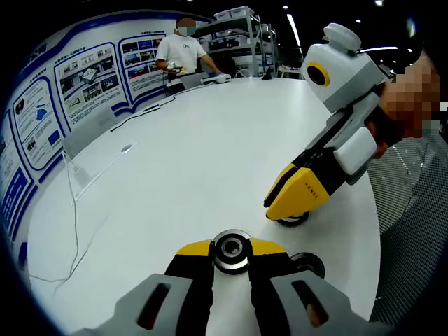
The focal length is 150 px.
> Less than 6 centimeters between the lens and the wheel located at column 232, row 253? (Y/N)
N
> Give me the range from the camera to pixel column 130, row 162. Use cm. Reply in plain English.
Relative to the camera, pixel column 130, row 162 sits at a depth of 31.1 centimeters.
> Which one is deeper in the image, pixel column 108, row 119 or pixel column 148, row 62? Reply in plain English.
Looking at pixel column 148, row 62 and pixel column 108, row 119, the one further back is pixel column 148, row 62.
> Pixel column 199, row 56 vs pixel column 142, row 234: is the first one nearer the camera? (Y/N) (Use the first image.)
N
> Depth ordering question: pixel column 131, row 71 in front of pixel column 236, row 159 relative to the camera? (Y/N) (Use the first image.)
N
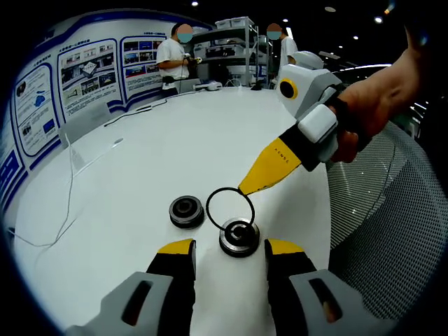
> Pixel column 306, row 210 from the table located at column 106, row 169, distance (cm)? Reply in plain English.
Between pixel column 306, row 210 and the table located at column 106, row 169, the distance is 43.4 centimeters.
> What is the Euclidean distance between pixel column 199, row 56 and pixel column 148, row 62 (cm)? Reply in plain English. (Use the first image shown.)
The Euclidean distance from pixel column 199, row 56 to pixel column 148, row 62 measures 105.0 centimeters.
